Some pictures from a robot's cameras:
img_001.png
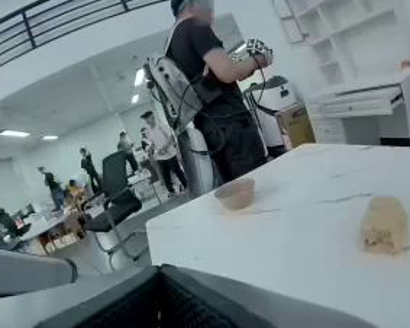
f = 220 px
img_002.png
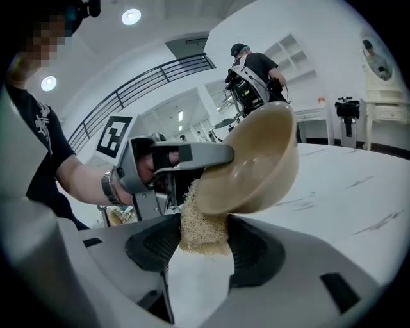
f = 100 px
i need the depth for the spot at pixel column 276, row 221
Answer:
0.17 m
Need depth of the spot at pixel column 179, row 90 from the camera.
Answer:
2.18 m
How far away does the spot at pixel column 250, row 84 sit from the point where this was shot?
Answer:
0.57 m
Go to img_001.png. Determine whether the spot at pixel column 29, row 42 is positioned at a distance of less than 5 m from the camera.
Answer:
yes
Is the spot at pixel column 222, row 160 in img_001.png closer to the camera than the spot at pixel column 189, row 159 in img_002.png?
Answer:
no
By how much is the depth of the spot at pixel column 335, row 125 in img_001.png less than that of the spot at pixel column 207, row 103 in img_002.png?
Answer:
0.52 m
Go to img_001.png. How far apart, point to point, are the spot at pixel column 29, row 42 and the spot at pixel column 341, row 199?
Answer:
3.79 m
